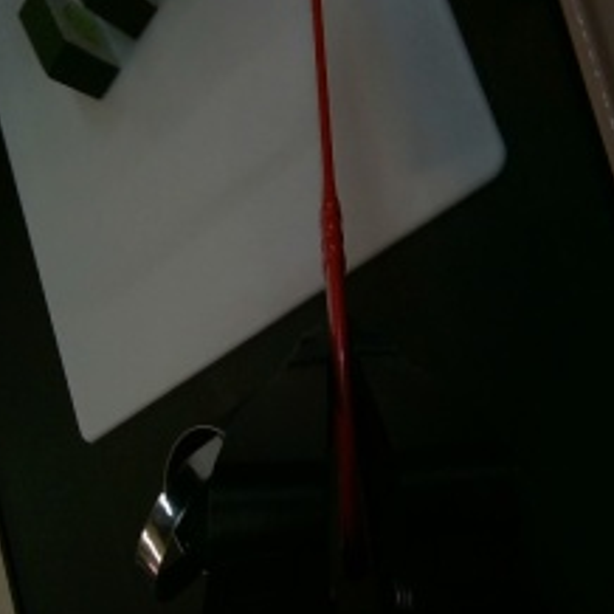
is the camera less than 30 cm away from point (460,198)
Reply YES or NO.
YES

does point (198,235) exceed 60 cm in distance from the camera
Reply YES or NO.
NO

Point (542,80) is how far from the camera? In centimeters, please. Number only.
17.8

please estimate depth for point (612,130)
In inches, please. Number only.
6.4

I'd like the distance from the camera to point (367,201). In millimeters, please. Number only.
207

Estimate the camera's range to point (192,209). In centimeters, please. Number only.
24.8

